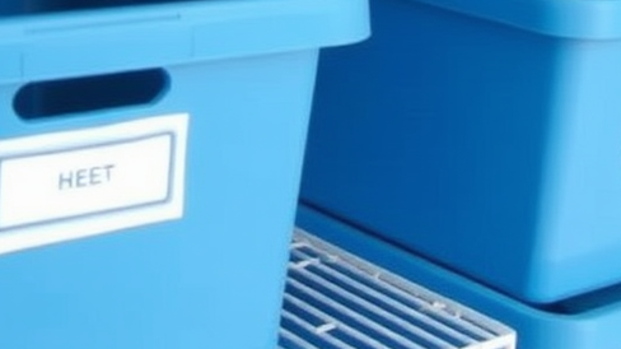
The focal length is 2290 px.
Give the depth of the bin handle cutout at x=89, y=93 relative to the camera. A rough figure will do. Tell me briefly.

Along the camera's viewing axis, the bin handle cutout at x=89, y=93 is 4 ft out.

